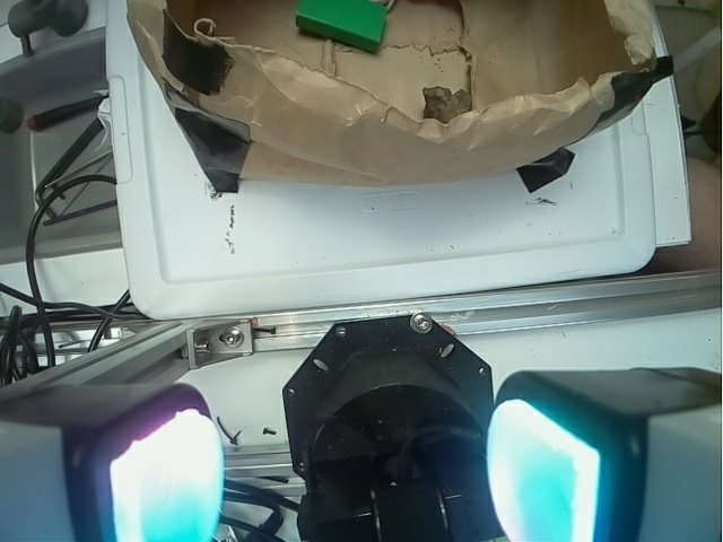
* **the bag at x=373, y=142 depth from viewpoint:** 178mm.
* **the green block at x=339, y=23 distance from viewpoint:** 277mm.
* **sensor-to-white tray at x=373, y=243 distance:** 290mm.
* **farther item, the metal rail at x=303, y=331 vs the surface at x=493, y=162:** The metal rail at x=303, y=331.
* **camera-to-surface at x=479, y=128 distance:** 165mm.
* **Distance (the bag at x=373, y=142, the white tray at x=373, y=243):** 119mm.
